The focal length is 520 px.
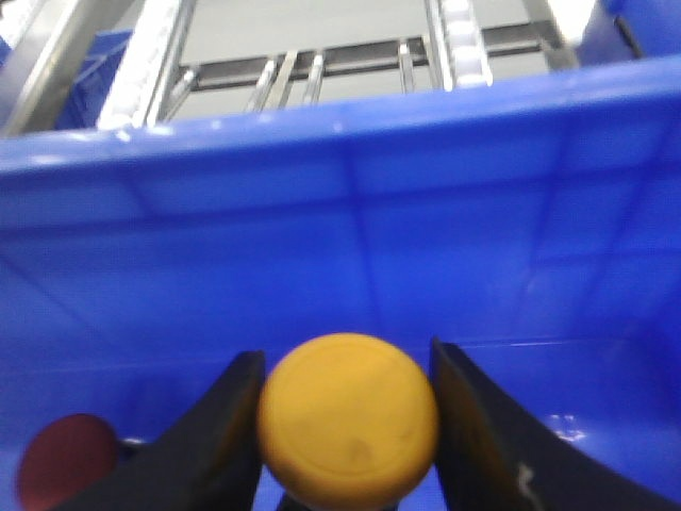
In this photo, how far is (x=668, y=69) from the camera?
15.4 centimetres

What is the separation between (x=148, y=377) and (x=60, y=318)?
0.061 m

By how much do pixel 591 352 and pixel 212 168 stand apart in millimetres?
210

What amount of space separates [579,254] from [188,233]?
0.502 ft

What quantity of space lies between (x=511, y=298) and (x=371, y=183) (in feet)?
0.334

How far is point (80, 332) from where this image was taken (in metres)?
0.264

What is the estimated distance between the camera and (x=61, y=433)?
0.665 ft

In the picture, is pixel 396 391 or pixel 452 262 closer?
pixel 396 391

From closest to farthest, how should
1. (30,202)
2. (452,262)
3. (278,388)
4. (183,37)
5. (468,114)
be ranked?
1. (278,388)
2. (468,114)
3. (30,202)
4. (452,262)
5. (183,37)

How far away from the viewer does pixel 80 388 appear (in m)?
0.295

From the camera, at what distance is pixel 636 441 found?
0.241 metres

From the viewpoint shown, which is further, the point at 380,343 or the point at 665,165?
the point at 665,165

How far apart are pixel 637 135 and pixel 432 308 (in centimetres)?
11.3

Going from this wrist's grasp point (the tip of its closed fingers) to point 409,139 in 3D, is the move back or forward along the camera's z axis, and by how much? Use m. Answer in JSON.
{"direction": "forward", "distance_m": 0.044}

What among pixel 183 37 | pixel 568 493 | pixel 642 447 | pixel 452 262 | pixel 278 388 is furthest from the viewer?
pixel 183 37

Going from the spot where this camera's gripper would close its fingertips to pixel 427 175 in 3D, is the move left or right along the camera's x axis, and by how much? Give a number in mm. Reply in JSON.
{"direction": "right", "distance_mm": 27}

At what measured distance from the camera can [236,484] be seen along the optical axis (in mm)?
88

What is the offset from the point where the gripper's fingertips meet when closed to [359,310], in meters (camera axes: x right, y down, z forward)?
(0.007, -0.001, 0.128)

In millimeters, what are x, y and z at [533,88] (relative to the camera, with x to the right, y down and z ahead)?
(58, -46, 157)

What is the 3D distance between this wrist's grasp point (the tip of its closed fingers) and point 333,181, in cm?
7.8

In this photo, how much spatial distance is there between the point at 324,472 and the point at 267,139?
10.2 centimetres

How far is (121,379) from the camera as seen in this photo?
294 mm

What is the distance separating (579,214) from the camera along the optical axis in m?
0.190

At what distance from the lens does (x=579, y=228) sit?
0.645ft

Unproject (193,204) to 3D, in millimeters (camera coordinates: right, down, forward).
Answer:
(-50, -13, 183)

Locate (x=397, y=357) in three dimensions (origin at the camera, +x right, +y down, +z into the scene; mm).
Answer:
(12, 23, 107)

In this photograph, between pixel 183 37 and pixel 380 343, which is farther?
pixel 183 37
